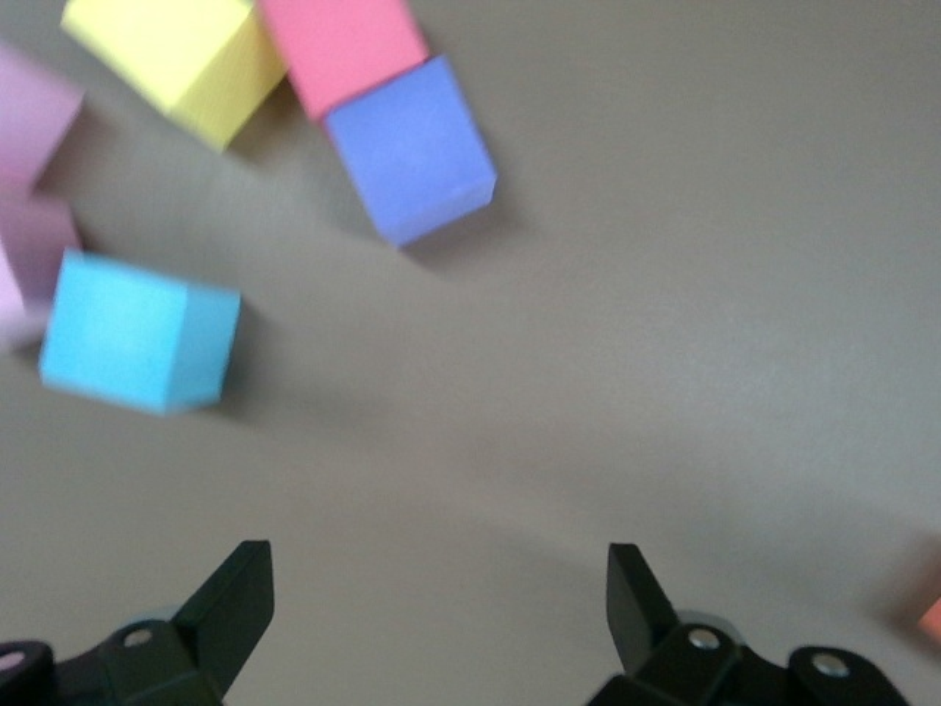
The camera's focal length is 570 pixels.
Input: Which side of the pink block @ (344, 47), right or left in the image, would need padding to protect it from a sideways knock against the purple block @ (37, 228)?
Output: left
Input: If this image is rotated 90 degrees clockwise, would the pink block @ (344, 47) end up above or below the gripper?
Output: above
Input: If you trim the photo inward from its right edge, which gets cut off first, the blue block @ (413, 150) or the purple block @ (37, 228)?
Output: the blue block
